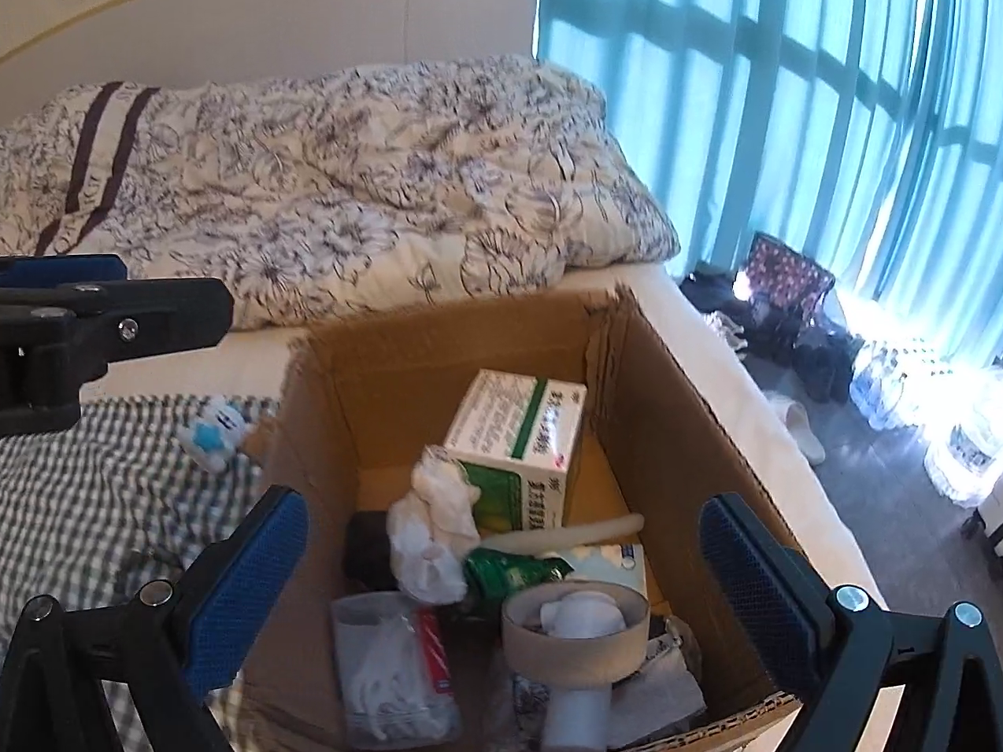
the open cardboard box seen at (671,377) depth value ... 27 cm.
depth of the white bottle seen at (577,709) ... 19 cm.
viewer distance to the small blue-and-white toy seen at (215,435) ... 36 cm.
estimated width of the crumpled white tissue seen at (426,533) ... 5 cm.
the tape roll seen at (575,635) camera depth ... 22 cm.
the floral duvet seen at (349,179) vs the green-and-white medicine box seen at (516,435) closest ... The green-and-white medicine box.
